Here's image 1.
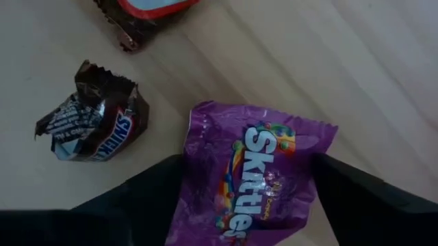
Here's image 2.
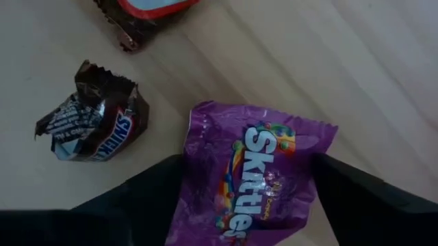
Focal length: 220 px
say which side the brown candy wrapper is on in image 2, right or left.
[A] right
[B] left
[B]
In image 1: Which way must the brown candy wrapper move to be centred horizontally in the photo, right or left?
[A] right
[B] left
[A]
